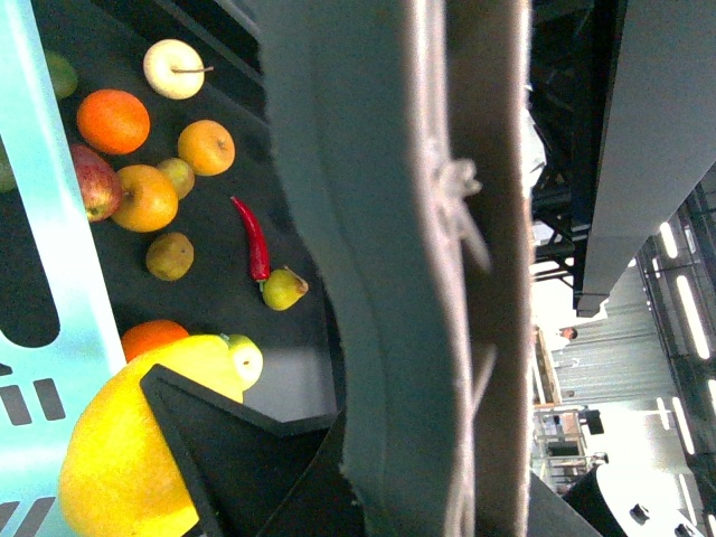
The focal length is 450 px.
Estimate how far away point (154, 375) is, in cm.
13.4
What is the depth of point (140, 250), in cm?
56.2
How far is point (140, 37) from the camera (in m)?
0.634
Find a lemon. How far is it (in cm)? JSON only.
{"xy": [123, 487], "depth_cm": 13.2}
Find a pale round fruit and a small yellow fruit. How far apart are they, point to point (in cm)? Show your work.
Pale round fruit: at (170, 56), depth ~ 60.8 cm
Small yellow fruit: at (170, 254), depth ~ 55.9 cm
Offset in the image plane ~ 27.5 cm
Depth offset = 60.8 - 55.9 = 4.9 cm
Straight-line distance = sqrt(offset in the image plane**2 + depth offset**2) = sqrt(27.5**2 + 4.9**2) = 27.9 cm
